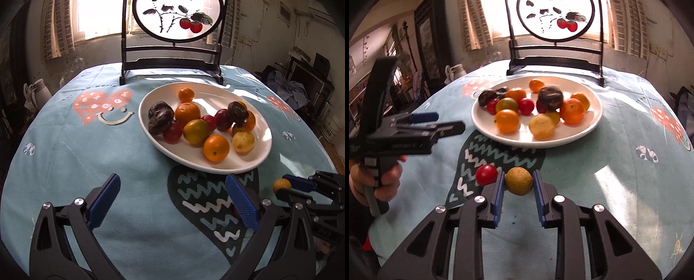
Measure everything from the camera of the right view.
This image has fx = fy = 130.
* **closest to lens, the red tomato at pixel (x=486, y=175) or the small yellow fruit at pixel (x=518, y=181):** small yellow fruit
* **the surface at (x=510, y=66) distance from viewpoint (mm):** 467
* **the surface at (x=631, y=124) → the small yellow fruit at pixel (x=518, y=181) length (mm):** 247
